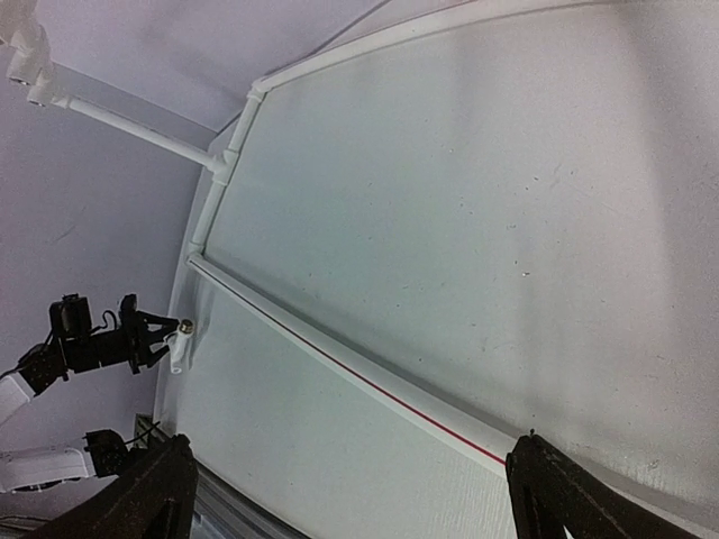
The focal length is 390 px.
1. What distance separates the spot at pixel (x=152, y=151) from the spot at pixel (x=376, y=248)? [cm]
78.1
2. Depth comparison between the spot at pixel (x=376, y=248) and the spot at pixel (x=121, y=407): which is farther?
spot at pixel (x=121, y=407)
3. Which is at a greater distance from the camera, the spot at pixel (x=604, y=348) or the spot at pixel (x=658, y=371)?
spot at pixel (x=604, y=348)
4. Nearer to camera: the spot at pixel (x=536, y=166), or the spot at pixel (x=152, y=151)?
spot at pixel (x=536, y=166)
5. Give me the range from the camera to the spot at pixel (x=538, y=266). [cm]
24.3
